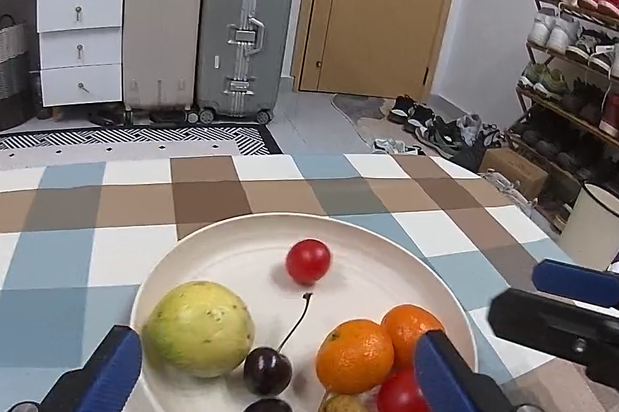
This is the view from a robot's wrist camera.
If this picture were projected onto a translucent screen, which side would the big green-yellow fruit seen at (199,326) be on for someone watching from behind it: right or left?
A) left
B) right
B
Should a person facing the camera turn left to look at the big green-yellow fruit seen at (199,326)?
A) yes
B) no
B
